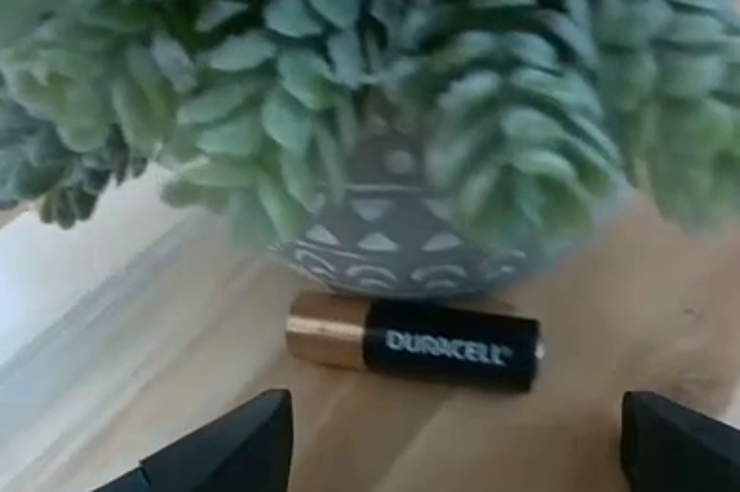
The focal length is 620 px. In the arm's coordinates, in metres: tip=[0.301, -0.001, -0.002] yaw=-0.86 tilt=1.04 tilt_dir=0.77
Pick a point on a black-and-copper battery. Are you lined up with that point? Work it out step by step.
Black-and-copper battery: pixel (414, 340)
Going straight down, the gripper lands at: (458, 431)
Offset right in the picture ~ -0.006 m
Offset up in the picture ~ 0.013 m
Picture right, in the arm's axes = (cos(yaw), sin(yaw)) = (cos(-0.86), sin(-0.86)) = (0.652, -0.758)
Picture up, in the arm's axes = (-sin(yaw), cos(yaw)) = (0.758, 0.652)
Move = offset right * picture right + offset up * picture up = -0.006 * (0.652, -0.758) + 0.013 * (0.758, 0.652) = (0.006, 0.013) m
New position = tip + move = (0.301, -0.001) + (0.006, 0.013) = (0.307, 0.012) m
Distance to move = sqrt(0.006**2 + 0.013**2) = 0.014 m
Lined up (within 0.02 m)? 0.014 < 0.02, so yes
